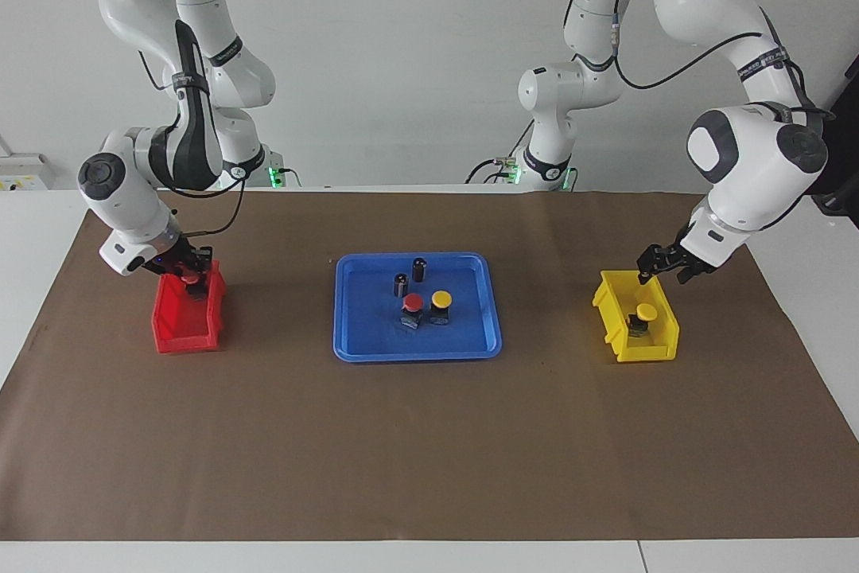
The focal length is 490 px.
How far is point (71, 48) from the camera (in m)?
1.54
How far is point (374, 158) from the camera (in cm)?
194.9
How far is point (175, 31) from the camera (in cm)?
74.1
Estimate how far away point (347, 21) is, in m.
1.51
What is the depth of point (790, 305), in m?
1.07
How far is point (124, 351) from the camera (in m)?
0.97
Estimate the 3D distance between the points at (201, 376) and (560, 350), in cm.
71.2
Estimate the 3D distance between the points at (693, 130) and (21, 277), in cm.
132.8
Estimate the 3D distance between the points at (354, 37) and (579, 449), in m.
1.36
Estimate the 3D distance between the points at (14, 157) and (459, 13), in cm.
170.9
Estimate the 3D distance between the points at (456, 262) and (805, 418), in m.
0.73
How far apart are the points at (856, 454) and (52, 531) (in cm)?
139.1
